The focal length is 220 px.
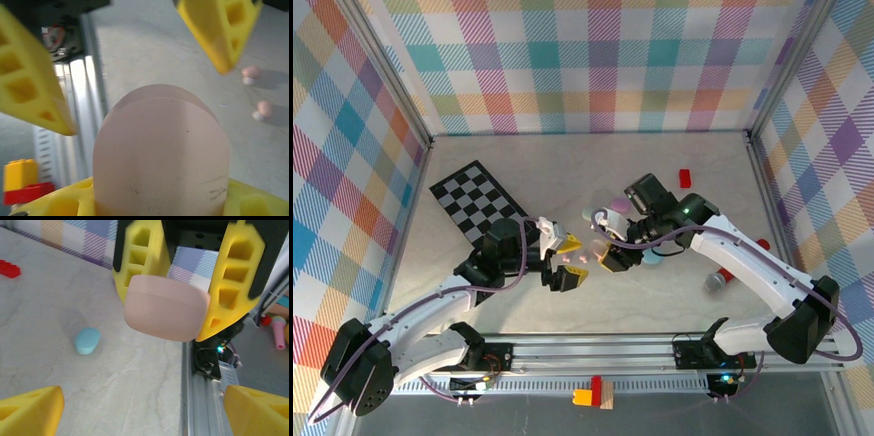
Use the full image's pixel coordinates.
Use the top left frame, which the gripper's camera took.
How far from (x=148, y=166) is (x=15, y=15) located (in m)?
0.085

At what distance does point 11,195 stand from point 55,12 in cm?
30.4

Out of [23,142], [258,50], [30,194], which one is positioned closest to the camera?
[258,50]

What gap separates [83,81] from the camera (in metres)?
0.380

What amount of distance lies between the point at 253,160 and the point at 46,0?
0.898ft

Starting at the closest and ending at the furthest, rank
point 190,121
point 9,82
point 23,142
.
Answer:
1. point 190,121
2. point 9,82
3. point 23,142

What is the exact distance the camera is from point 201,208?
2.57 inches

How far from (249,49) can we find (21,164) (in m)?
0.376

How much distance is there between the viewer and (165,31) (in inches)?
13.81

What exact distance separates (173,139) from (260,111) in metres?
0.256

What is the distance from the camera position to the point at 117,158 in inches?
2.42

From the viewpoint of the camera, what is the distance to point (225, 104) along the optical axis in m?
0.299

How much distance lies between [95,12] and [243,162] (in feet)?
1.139

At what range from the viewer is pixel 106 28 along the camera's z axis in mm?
388

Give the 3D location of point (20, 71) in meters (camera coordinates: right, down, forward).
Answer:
(-0.051, -0.015, 0.093)

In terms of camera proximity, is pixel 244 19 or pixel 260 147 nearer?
pixel 244 19

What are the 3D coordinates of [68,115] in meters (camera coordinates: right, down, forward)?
(-0.036, 0.004, 0.108)

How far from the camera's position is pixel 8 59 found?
0.092 metres

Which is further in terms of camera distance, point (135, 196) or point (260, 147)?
point (260, 147)

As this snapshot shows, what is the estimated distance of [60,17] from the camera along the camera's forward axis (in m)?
0.141

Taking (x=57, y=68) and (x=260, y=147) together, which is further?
(x=57, y=68)

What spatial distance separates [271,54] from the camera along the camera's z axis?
11.55 inches

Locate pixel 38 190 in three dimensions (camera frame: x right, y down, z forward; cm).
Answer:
(-15.1, 11.8, 32.5)
